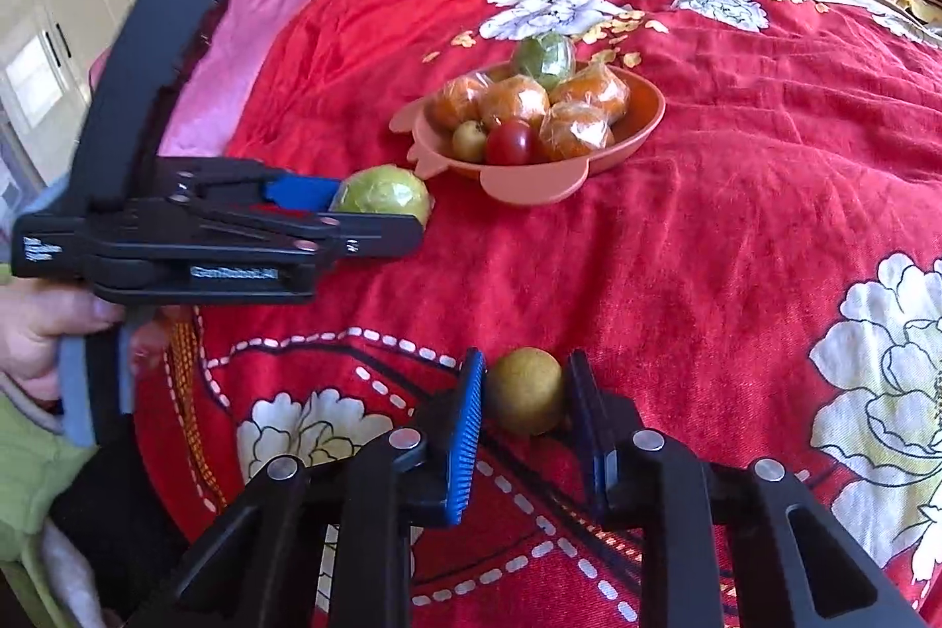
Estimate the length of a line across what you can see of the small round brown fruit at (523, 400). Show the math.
True size ≈ 2.6 cm
Edges: (522, 348), (525, 436)
Size in pixels = √((525 - 522)² + (436 - 348)²) = 88 px
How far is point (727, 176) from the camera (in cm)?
15.8
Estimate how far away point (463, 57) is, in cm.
31.3
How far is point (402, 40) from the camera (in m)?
0.403
